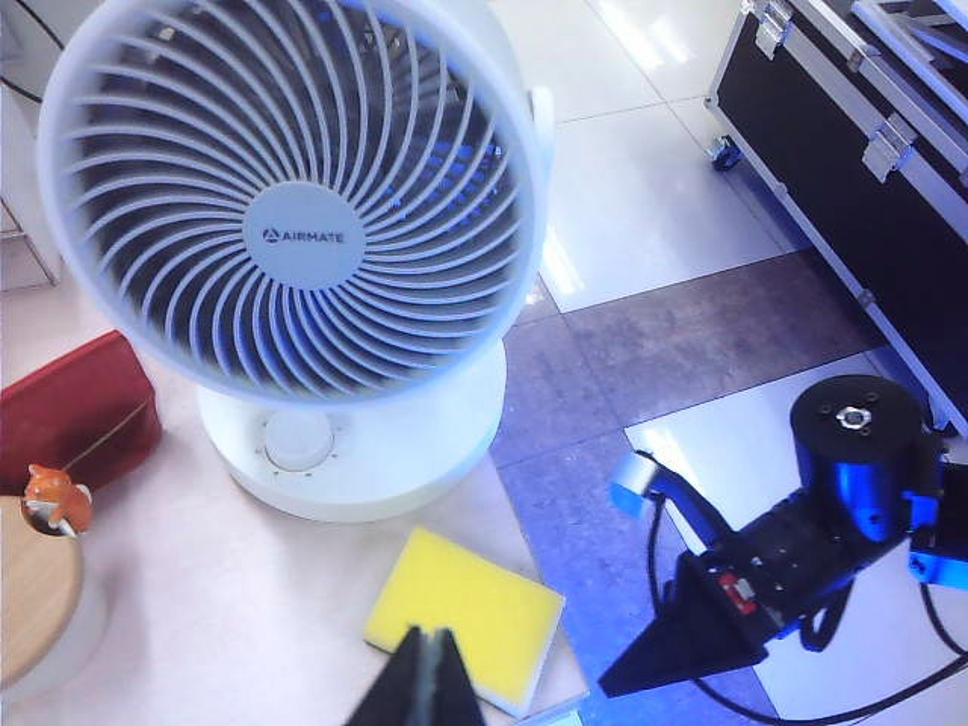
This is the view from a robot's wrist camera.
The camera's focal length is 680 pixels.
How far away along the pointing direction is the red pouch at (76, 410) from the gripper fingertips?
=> That'd be 0.280m.
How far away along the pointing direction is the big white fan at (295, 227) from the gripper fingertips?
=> That'd be 0.191m.
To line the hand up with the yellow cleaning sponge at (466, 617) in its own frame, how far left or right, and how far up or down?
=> Move the gripper 0.010m to the left and 0.239m down.
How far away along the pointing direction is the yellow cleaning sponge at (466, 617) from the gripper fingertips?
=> That'd be 0.210m.
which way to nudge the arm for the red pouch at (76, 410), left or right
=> Should be left.
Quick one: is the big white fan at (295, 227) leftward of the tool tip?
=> yes
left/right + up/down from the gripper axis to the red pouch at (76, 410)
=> In the tool frame, pointing the fingers straight at the red pouch at (76, 410) calls for a shift of 0.244m to the left and 0.144m down.
